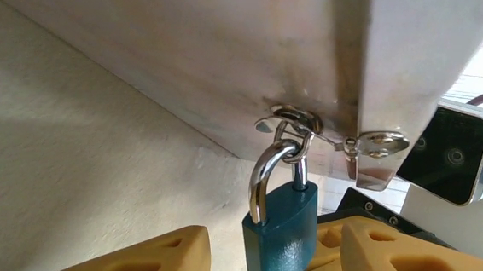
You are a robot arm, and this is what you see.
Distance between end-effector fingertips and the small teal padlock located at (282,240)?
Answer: 0.006 meters
